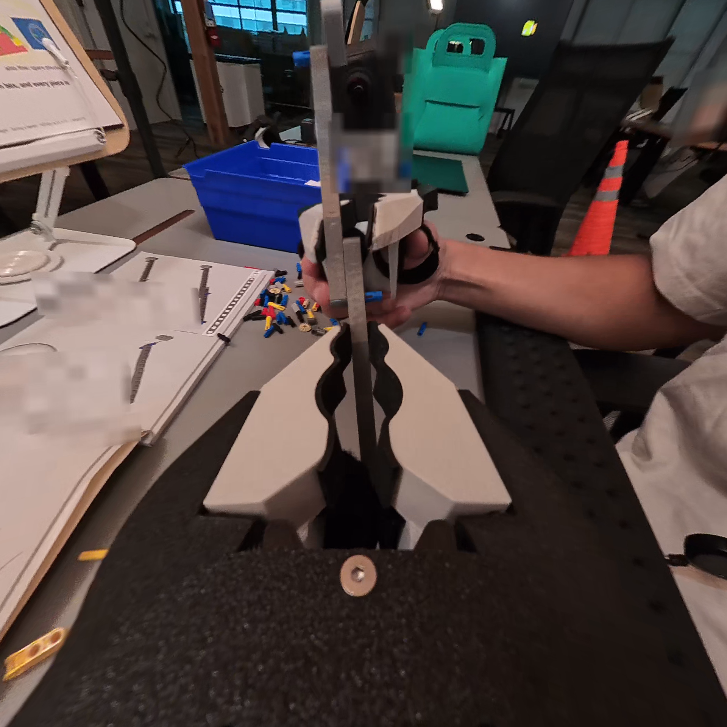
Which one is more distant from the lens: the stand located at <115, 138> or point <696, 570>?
stand located at <115, 138>

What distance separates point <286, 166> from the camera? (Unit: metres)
0.569

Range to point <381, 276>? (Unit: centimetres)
21.3

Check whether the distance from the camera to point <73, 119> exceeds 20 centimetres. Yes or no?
yes

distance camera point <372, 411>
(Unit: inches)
5.7

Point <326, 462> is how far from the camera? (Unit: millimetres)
73

